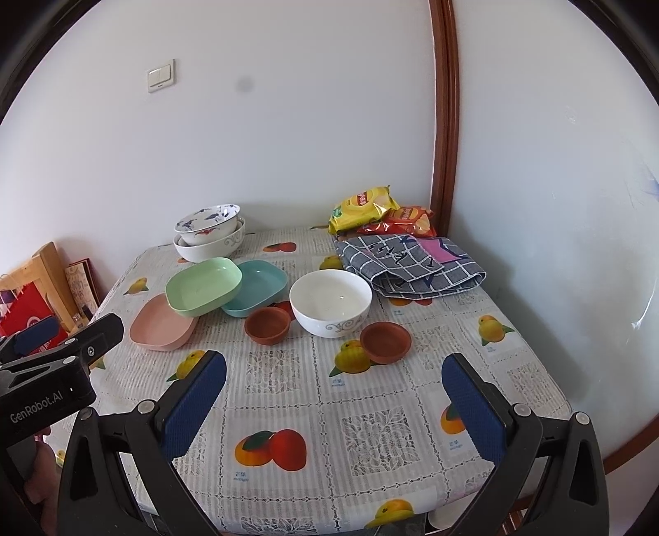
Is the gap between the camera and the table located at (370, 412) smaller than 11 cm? no
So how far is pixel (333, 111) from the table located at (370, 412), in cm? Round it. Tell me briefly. Looks like 69 cm.
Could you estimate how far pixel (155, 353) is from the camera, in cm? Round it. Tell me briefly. The camera is 34 cm from pixel (155, 353).
